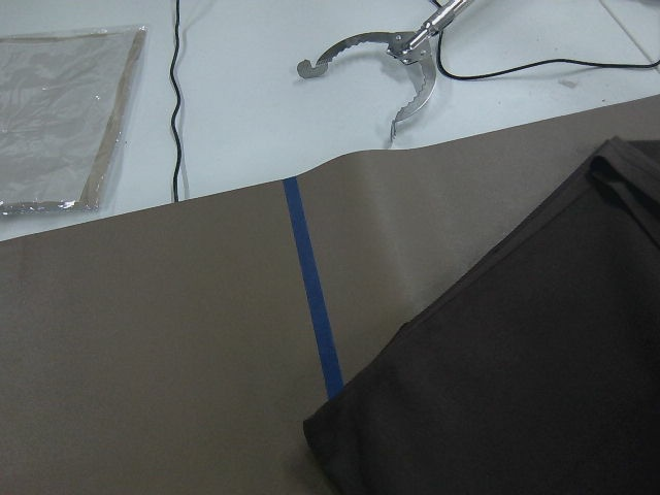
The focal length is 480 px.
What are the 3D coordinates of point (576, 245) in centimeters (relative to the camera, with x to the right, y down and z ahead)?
(15.0, -0.3, 29.1)

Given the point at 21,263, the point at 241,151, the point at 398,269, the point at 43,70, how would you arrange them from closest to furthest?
the point at 398,269, the point at 21,263, the point at 241,151, the point at 43,70

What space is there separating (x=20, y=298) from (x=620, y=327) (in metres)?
0.370

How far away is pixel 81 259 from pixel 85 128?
261mm

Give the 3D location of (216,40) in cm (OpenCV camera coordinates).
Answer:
(-14.2, -26.0, 59.4)

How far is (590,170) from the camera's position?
31.7cm

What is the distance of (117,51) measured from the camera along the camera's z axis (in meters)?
0.588

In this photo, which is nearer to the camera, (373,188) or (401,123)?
(373,188)

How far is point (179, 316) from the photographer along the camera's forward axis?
0.987 ft

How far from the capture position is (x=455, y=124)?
19.66 inches

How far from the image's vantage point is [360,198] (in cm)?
33.1

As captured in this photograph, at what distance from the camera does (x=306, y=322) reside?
0.292m

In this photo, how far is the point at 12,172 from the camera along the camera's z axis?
0.499 metres

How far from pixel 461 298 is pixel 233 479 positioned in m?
0.159

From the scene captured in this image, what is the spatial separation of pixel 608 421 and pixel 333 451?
142 mm

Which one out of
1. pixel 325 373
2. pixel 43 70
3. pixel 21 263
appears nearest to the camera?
pixel 325 373

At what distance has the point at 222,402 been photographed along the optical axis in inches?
10.72

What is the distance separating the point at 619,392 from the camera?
0.820 feet

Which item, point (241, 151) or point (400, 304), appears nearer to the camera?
point (400, 304)

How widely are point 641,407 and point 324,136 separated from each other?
367 mm

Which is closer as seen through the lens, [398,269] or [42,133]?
[398,269]

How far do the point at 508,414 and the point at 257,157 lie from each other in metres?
0.350

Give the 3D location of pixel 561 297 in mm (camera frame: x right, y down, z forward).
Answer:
(133, 27, 276)
